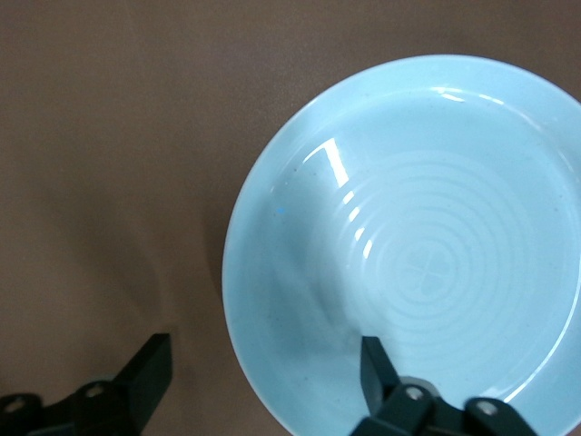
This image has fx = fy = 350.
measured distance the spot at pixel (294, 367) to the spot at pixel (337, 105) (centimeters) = 11.9
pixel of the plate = (427, 263)
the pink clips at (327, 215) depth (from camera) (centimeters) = No pink clips in view.
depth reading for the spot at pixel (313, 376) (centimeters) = 16.4
